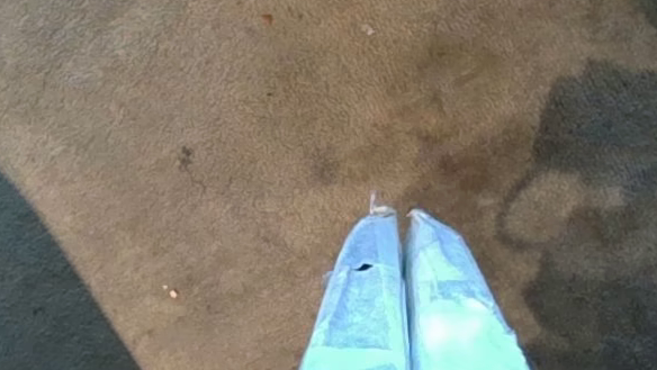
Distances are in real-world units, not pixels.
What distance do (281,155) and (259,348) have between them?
0.14 metres

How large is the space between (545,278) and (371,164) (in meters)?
0.14

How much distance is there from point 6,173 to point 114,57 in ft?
0.37

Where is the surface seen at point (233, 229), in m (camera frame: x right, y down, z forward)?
(-0.067, 0.033, 0.513)

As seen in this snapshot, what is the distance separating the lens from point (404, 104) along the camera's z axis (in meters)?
0.50

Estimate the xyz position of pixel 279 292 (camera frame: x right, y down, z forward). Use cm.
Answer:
(-3.5, 7.8, 51.7)

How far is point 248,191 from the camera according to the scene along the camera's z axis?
1.670 feet

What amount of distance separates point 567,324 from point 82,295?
349 mm

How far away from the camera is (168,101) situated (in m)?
0.50

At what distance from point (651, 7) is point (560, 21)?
0.06 meters

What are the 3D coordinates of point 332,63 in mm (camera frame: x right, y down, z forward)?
(2, -79, 497)

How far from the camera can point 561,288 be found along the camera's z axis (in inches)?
20.03

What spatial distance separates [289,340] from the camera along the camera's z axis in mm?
520

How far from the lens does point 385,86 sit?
1.631ft

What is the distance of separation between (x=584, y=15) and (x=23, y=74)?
1.227 ft

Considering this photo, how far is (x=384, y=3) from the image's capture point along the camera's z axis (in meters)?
0.49

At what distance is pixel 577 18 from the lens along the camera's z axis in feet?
1.60

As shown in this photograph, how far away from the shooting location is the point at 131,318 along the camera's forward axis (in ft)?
1.72
